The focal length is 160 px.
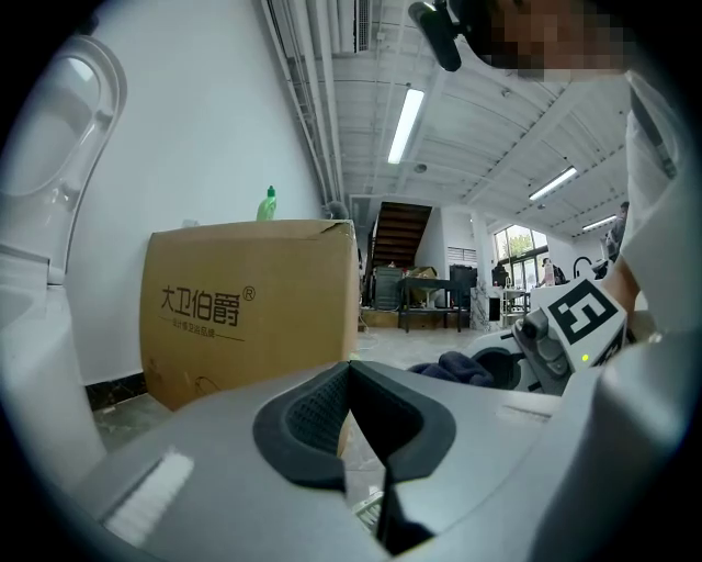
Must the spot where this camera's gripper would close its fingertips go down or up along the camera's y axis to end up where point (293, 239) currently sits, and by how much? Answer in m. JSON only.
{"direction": "up", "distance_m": 0.146}

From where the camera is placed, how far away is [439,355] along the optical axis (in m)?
1.309

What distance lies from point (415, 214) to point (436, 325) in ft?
8.424

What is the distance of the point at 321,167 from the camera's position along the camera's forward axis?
2.344m

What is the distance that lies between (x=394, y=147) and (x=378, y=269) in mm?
2043

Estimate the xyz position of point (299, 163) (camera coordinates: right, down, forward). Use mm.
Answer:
(-635, -1539, 1855)

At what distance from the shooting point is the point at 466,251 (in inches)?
138.54

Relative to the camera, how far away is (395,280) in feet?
9.974

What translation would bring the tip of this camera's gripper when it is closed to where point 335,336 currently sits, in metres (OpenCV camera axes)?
(-0.037, 0.066, 0.234)

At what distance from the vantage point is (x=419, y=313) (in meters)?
2.687

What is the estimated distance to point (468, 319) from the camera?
2850 mm

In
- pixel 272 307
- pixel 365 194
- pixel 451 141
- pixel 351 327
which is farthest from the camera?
pixel 365 194

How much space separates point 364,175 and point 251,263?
3216mm

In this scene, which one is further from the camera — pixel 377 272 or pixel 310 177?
pixel 377 272

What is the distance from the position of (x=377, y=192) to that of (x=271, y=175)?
8.247ft

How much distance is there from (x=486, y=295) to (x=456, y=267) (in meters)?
0.900

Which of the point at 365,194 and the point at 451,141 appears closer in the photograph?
the point at 451,141

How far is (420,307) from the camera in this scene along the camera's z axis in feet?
9.133

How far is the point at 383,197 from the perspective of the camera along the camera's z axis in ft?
10.410

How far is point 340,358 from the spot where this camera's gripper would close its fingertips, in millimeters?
258

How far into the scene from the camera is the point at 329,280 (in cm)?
35.4

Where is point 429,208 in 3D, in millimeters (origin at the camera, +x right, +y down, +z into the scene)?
(1892, -1706, 3483)

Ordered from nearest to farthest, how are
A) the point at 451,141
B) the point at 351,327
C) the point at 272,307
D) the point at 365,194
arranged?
1. the point at 272,307
2. the point at 351,327
3. the point at 451,141
4. the point at 365,194

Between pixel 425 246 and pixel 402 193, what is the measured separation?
1.498 meters

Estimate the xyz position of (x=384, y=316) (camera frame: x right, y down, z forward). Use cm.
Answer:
(62.9, 63.6, 284.5)

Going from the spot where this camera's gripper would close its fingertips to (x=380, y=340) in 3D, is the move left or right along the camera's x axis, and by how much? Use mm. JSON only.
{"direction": "right", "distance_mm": 356}

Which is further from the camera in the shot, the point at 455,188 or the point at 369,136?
the point at 455,188
